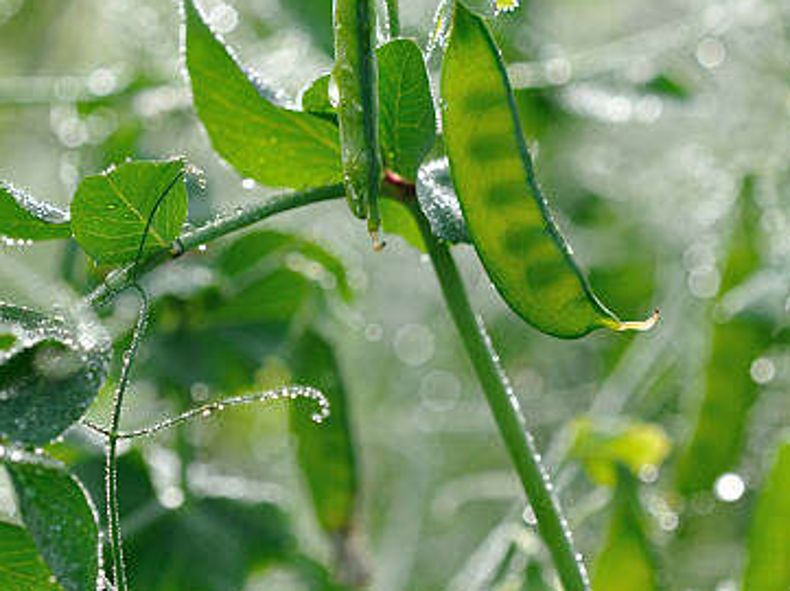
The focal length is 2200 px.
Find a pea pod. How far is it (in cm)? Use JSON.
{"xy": [357, 58], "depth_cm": 32.3}
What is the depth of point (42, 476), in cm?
33.3
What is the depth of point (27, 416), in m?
0.318
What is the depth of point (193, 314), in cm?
47.9
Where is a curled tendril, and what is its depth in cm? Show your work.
Pixel: (222, 406)
Endpoints: (86, 427), (322, 392)
Span in the image = √((322 − 86)² + (427 − 392)²) = 239 px
Real span ≈ 3.7 cm
Depth = focal length × real span ÷ span in the image = 2200 × 3.7 ÷ 239 = 34.1 cm
